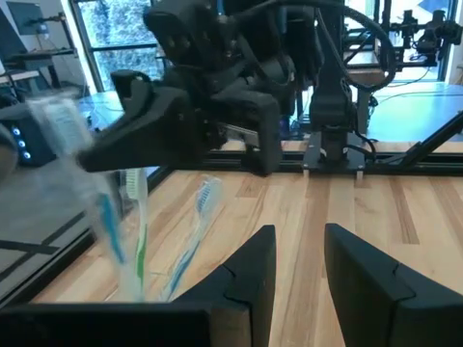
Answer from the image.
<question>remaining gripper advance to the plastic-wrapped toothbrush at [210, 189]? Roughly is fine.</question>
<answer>17 centimeters</answer>
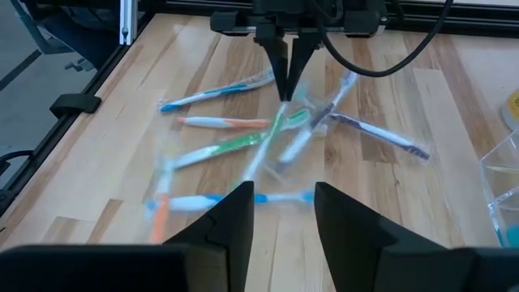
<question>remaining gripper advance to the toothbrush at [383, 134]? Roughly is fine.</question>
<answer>21 centimeters</answer>
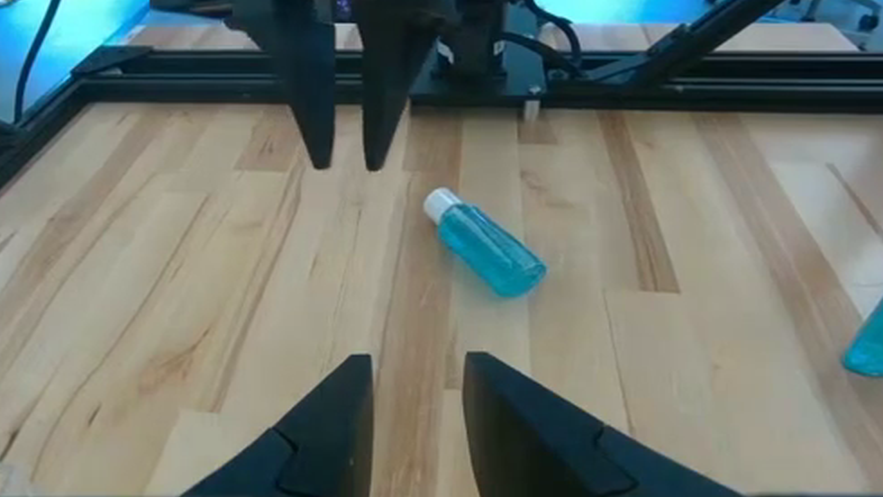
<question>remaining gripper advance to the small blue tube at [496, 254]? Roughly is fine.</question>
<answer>22 centimeters</answer>
